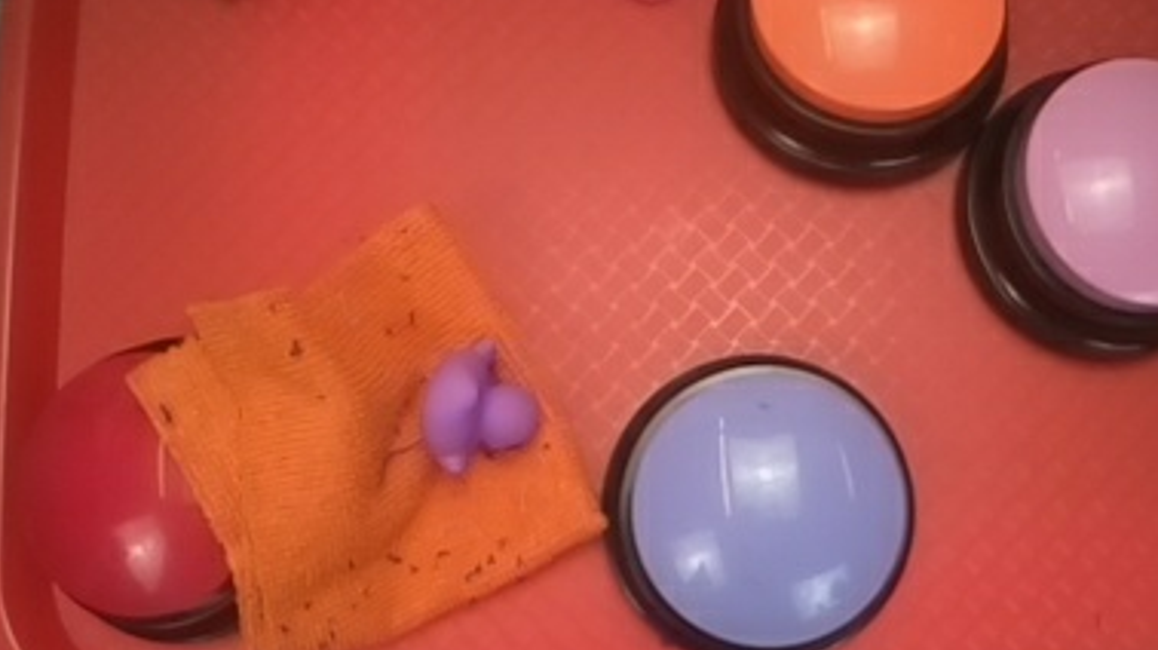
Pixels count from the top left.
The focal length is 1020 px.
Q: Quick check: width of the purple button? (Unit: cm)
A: 8.0
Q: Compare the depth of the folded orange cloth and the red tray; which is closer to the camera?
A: folded orange cloth
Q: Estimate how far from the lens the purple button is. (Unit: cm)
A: 25.5
